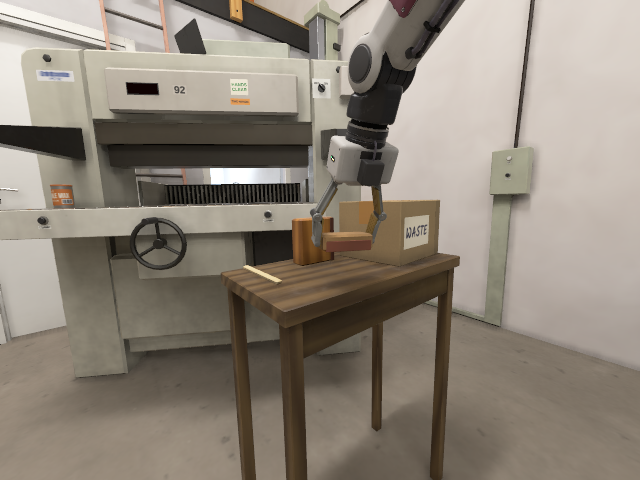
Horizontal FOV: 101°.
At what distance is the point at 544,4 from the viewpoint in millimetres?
1505

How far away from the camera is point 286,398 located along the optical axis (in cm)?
45.4

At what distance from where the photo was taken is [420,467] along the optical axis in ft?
2.977

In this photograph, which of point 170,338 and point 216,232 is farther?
point 170,338

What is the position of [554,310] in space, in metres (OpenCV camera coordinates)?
(1.430, 0.430, 1.618)

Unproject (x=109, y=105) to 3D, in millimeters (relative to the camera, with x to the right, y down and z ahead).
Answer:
(-956, -611, 1206)

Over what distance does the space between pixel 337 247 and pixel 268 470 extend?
2.975 feet

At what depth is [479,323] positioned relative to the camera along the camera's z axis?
6.326 ft

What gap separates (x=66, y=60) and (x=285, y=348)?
1648 millimetres

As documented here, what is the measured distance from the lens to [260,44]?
1372mm

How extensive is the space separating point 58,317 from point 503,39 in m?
3.630

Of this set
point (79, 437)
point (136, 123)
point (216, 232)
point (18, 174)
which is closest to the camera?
point (216, 232)

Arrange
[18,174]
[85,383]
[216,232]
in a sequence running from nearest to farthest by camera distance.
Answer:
[216,232] → [85,383] → [18,174]

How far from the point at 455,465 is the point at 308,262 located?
35.44 inches

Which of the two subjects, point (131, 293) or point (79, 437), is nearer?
point (79, 437)

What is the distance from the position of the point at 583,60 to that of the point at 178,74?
81.45 inches

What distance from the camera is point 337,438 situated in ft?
3.361

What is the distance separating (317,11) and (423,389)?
3118 mm

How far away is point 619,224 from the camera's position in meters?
1.373

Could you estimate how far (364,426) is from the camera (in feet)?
3.530

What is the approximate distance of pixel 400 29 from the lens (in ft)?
0.977

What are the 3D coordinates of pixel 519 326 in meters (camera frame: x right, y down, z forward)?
(1.331, 0.577, 1.771)
